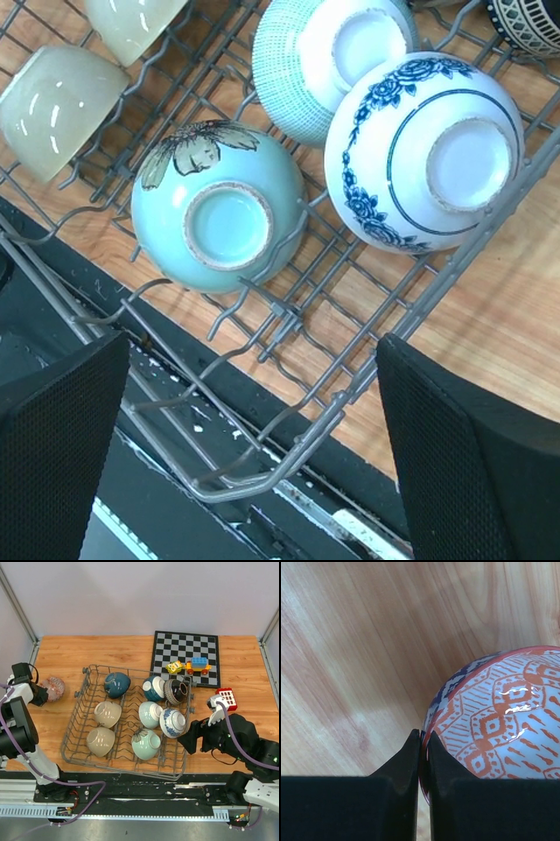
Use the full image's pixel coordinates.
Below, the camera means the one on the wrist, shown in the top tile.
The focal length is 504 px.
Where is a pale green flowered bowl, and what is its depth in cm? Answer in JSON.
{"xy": [219, 221], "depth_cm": 29.0}
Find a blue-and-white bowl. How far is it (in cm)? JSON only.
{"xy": [427, 150], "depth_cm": 24.5}
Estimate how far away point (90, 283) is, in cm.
44.4
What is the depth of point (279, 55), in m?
0.30
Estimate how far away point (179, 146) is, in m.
0.31
